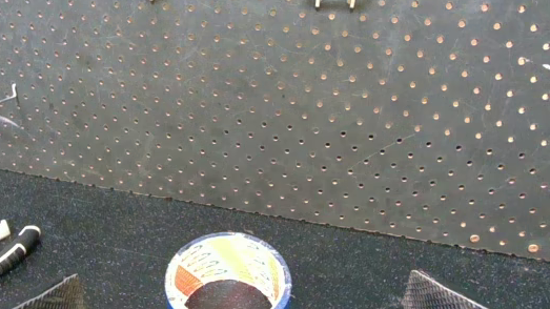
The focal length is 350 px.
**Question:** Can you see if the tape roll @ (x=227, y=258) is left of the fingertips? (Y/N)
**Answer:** Y.

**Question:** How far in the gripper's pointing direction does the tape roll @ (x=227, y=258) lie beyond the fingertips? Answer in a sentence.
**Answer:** To be level with the tape roll @ (x=227, y=258), the gripper must still advance 15 cm.

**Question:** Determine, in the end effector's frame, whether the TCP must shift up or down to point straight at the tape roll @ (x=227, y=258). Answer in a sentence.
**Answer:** For pointing at the tape roll @ (x=227, y=258), the required vertical shift in the end effector's frame is down.

